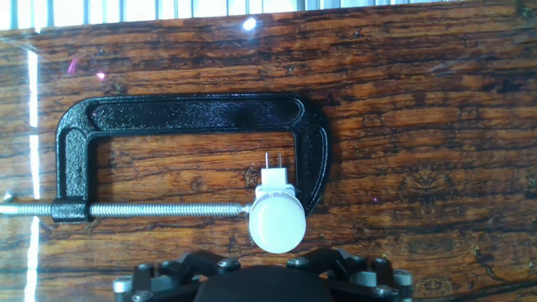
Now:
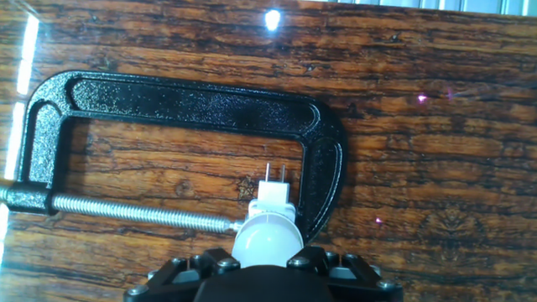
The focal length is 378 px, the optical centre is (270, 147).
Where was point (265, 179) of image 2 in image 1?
[266, 167]
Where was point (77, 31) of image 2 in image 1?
[88, 64]
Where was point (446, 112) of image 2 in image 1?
[409, 90]
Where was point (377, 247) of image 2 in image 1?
[366, 211]
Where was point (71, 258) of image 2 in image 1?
[111, 257]
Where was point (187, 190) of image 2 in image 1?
[201, 185]
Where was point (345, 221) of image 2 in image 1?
[337, 193]
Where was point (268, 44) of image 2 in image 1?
[252, 54]
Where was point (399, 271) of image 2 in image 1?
[388, 228]
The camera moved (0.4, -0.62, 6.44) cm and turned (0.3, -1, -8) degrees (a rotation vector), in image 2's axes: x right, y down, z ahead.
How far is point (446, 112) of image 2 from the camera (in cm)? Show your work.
In image 1: (409, 90)
Lens distortion: small
With the camera's turn undone = (409, 90) rotated by (-0.3, 1, 8) degrees = (423, 112)
Disparity in x = 423 - 446 = -23 px
Pixels from centre = 423 - 270 = 153 px
Depth = (focal length * move right - pixels from centre * move ahead) / disparity = (378 * 0.4 - 153 * 6.44) / (-23) = (151.2 - 985.32) / (-23) = -834.12 / (-23) = 36.3 cm
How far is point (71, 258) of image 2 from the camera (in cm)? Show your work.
In image 1: (111, 257)
Lens distortion: small
With the camera's turn undone = (111, 257) rotated by (-0.3, 1, 8) degrees = (105, 236)
Disparity in x = 105 - 71 = 34 px
Pixels from centre = 105 - 270 = -165 px
Depth = (focal length * move right - pixels from centre * move ahead) / disparity = (378 * 0.4 - (-165) * 6.44) / 34 = (151.2 - (-1062.6)) / 34 = 1213.8 / 34 = 35.7 cm
